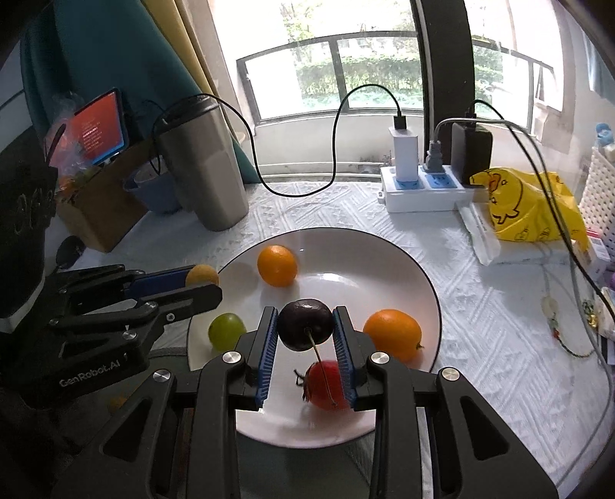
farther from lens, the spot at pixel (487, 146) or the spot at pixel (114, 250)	The spot at pixel (114, 250)
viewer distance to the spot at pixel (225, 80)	143.7 cm
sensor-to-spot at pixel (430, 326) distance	12.4 cm
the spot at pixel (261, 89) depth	154.7 cm
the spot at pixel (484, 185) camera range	18.4 cm
